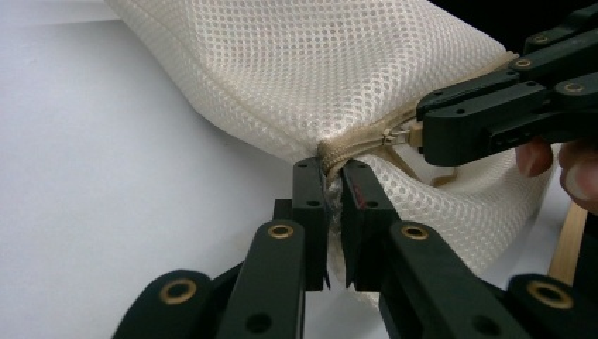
<question>What is the depth value of the spot at x=546, y=197 in mm?</question>
<answer>235 mm.</answer>
<question>Estimate depth: the spot at x=350, y=154. [mm]</question>
<answer>110 mm.</answer>
<question>What is the distance between the spot at x=546, y=197 and the spot at x=217, y=76, measured point to point in mm?</question>
<answer>257 mm.</answer>
<question>Which of the spot at x=316, y=208 and the spot at x=234, y=249 is at the greater distance from the camera?</question>
<answer>The spot at x=234, y=249.</answer>
<question>Give me the depth of the spot at x=241, y=85. [mm]</question>
<answer>149 mm.</answer>
<question>Depth of the spot at x=217, y=76 from the viewer in mm?</question>
<answer>155 mm.</answer>
<question>please estimate depth for the spot at x=178, y=246
[mm]</question>
<answer>141 mm.</answer>
